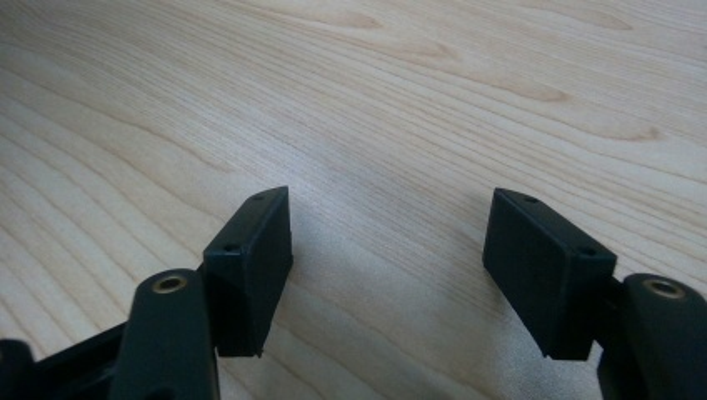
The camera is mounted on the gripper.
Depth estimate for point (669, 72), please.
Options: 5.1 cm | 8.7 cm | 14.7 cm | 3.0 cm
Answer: 14.7 cm
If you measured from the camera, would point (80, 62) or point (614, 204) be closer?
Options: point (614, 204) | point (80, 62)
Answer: point (614, 204)
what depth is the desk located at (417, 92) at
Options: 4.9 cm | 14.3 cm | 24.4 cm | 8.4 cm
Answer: 14.3 cm
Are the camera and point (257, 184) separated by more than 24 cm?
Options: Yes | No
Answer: No
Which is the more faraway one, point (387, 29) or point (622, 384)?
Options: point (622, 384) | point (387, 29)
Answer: point (387, 29)
